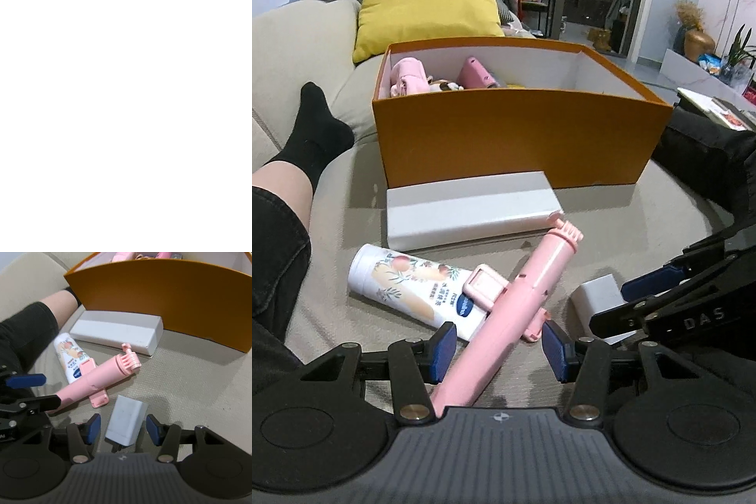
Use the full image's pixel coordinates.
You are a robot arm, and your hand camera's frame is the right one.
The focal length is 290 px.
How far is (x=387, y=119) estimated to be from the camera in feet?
0.629

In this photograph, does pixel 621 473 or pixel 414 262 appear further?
pixel 414 262

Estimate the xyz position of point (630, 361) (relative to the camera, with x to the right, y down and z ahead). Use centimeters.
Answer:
(4.3, 3.7, 8.7)

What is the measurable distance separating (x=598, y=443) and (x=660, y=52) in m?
3.312

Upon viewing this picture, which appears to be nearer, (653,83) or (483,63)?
(483,63)

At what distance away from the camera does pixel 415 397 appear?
0.064 m

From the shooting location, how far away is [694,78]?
5.882 feet

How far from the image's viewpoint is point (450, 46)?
0.320 meters

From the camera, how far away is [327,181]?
310 mm

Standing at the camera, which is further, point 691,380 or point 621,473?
point 691,380

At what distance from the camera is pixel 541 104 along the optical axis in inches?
8.53

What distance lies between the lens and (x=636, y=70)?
2.053 meters

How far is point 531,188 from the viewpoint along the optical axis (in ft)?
0.873

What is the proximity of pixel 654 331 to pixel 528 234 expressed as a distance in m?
0.160

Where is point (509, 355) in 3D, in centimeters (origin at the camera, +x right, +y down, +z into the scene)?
(0.5, 7.8, 21.1)

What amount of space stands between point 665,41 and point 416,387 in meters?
3.316

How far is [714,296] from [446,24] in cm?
87.0

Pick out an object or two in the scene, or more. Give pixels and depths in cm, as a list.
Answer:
- long white box (468, 209): 24.3 cm
- yellow cushion (428, 24): 60.7 cm
- pink selfie stick (517, 279): 21.2 cm
- black sock (313, 124): 33.2 cm
- orange storage box (517, 132): 23.7 cm
- white peach-print tube (398, 283): 20.5 cm
